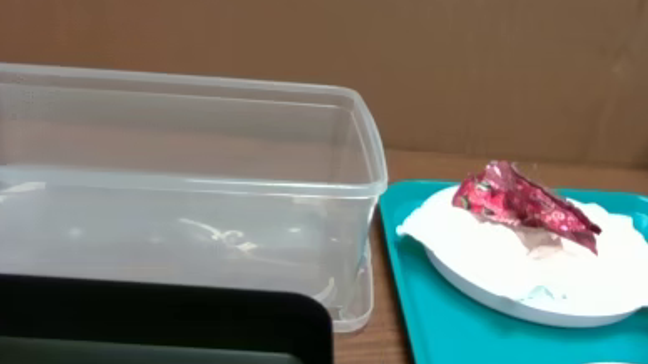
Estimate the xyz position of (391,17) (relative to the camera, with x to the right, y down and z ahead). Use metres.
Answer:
(0.069, -0.167, 0.563)

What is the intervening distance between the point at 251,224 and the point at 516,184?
252 millimetres

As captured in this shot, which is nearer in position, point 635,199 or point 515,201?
point 515,201

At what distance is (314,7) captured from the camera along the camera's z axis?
559 mm

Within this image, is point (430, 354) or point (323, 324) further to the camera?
point (430, 354)

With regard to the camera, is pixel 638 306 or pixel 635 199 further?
pixel 635 199

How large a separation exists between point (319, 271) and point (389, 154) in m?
0.30

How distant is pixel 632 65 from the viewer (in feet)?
1.93

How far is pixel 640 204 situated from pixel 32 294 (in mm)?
526

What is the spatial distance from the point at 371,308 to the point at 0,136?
33.6 cm

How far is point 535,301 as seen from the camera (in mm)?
354

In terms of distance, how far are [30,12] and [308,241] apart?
16.98 inches

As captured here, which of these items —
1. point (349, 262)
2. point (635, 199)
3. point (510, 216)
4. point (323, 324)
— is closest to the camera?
point (323, 324)

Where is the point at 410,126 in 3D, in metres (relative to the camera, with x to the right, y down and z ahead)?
(0.098, -0.063, 0.618)

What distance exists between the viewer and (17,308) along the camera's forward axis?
0.31 m

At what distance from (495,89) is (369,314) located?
0.34 m

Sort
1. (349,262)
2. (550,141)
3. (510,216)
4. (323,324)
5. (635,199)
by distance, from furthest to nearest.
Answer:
(550,141), (635,199), (510,216), (349,262), (323,324)

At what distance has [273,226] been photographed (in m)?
0.31

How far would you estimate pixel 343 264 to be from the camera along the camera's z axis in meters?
0.33

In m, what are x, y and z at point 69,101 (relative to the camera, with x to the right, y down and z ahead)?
(-0.206, -0.065, 0.444)

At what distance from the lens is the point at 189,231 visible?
12.31 inches

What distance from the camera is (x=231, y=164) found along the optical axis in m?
0.48

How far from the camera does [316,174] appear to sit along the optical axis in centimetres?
48.8
